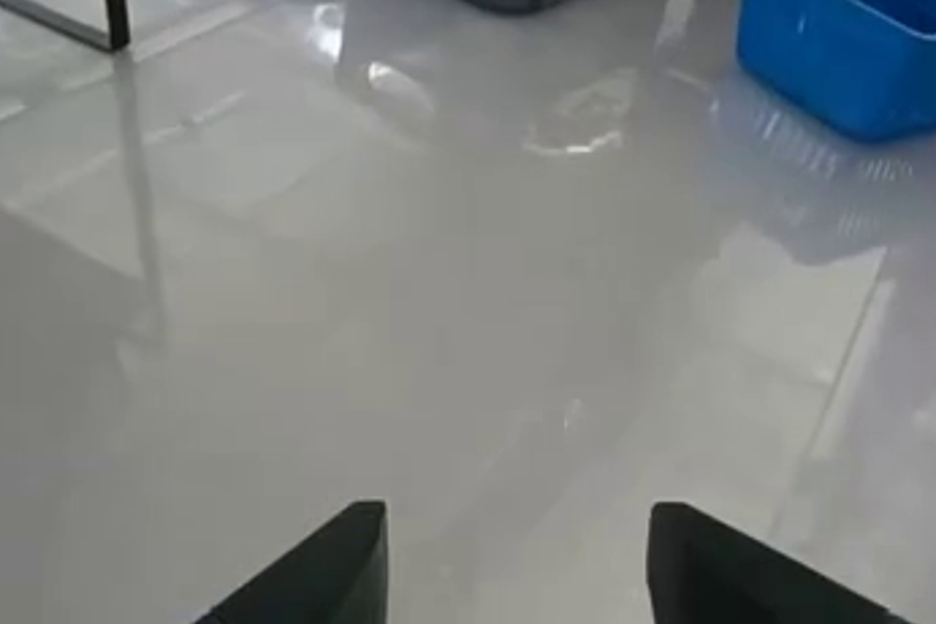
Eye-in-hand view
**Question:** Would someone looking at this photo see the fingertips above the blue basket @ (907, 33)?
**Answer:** No

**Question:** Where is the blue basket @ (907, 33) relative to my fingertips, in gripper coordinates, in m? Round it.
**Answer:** Right: 0.19 m, up: 0.07 m, forward: 0.31 m

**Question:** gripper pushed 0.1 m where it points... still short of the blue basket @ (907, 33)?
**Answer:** Yes

